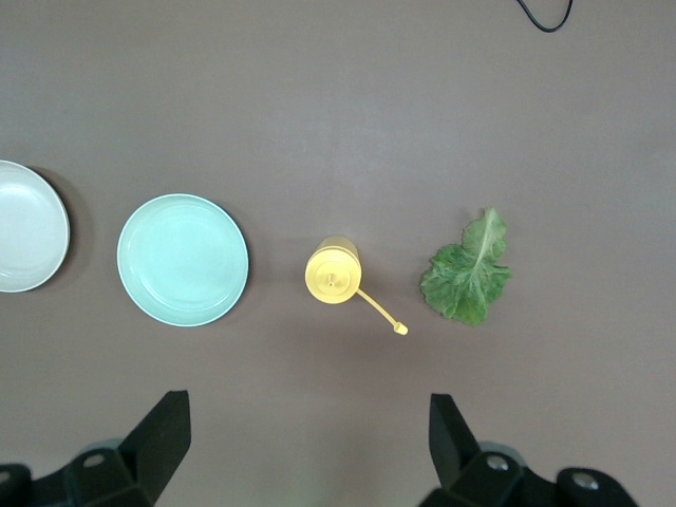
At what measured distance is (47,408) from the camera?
672 millimetres

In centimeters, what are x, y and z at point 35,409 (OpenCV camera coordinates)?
(-50.7, 25.6, 67.3)

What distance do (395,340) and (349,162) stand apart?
0.912ft

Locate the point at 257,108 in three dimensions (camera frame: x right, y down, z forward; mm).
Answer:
(-121, -214, 592)

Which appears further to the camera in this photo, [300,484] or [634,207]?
[300,484]

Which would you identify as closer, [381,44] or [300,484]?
[381,44]

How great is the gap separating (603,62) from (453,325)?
1.394 ft

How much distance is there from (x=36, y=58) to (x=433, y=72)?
0.581 m

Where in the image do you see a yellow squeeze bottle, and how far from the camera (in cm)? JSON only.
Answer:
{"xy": [333, 269], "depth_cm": 44.5}

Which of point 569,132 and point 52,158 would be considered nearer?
point 569,132

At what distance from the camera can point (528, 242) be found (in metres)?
0.598

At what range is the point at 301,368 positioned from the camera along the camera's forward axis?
2.101ft

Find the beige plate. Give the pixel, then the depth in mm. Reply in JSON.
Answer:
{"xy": [27, 241], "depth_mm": 620}

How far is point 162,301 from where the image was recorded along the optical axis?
626 millimetres

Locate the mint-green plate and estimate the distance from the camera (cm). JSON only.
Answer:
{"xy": [181, 259], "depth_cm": 61.9}

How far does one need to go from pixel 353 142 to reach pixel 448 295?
26.3 centimetres

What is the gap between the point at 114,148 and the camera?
2.000 ft

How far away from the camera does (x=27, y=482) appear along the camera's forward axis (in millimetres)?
105

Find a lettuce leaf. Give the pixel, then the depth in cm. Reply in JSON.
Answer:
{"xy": [467, 271], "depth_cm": 58.8}

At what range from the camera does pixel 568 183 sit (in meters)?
0.584

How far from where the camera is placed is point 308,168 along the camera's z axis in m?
0.599
